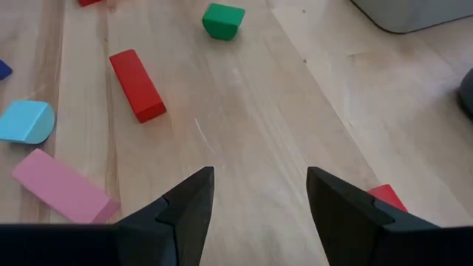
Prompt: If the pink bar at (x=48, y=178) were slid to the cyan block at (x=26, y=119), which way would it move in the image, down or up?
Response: up

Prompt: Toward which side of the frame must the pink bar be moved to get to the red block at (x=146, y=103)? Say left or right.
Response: right

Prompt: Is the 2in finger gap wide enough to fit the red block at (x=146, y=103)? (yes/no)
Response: yes

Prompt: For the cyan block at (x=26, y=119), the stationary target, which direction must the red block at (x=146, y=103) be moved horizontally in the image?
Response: left

